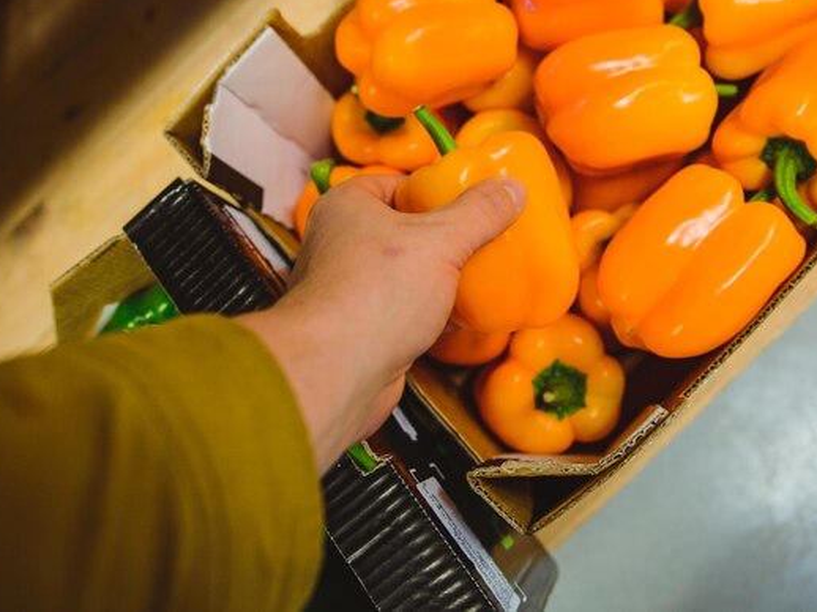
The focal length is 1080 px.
Question: Check whether the width of the cardboard box flap seen at (257, 120) is under 0.04 m.
A) No
B) Yes
Answer: A) No

Question: How long is the orange bell pepper seen at (521, 250) please?
A) 0.063 m
B) 0.116 m
C) 0.215 m
Answer: B) 0.116 m

Question: distance from camera to the cardboard box flap seen at (257, 120)?
A) 0.368 m
B) 0.561 m
Answer: B) 0.561 m

